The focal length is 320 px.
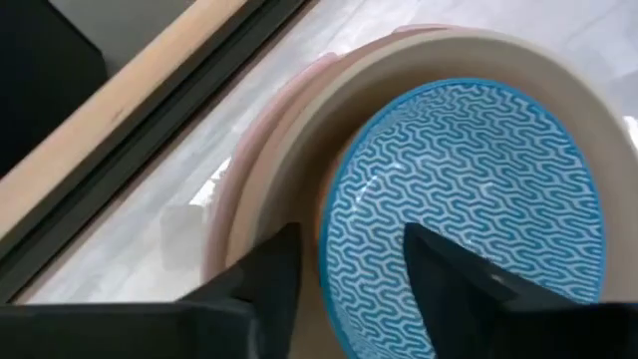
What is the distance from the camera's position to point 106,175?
0.159 meters

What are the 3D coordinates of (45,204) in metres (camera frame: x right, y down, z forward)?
(-0.133, 0.010, 0.153)

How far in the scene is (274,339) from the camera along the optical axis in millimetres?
74

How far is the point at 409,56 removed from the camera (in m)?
0.116

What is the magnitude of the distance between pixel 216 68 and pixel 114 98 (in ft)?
0.179

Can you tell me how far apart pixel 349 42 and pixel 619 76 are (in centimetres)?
22.8

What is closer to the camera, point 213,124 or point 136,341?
point 136,341

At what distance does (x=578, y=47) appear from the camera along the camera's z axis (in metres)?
0.246

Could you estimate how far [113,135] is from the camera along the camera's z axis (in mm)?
162

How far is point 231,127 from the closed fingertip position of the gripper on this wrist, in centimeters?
10.8

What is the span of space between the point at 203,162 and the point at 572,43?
0.282 metres

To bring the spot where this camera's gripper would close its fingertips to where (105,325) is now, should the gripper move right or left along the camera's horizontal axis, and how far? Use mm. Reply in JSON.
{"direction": "left", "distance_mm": 34}

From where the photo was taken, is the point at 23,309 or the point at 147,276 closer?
the point at 23,309

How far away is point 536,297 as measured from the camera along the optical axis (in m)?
0.060

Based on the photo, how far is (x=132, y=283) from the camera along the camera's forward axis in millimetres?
169

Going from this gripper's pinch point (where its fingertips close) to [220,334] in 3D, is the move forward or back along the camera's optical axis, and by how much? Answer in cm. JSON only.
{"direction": "back", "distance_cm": 6.5}

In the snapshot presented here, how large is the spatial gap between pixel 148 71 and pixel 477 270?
0.178m

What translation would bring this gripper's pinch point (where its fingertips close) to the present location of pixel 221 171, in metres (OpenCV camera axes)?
(-0.066, -0.026, 0.072)

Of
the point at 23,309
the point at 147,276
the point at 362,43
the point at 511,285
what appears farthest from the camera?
the point at 362,43

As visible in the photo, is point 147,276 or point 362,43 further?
point 362,43

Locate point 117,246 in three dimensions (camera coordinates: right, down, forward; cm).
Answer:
(-10.7, 3.3, 16.8)

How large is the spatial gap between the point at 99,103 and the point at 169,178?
0.051 m

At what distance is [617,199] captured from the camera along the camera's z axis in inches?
5.69

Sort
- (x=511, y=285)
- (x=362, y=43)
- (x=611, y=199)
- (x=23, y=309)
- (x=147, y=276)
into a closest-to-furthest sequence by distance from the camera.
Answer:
(x=23, y=309) < (x=511, y=285) < (x=611, y=199) < (x=147, y=276) < (x=362, y=43)

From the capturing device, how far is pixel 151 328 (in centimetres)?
3.6

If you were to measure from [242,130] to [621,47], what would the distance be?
0.304 metres

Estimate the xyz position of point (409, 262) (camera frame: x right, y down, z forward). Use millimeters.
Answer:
(27, 25, 100)
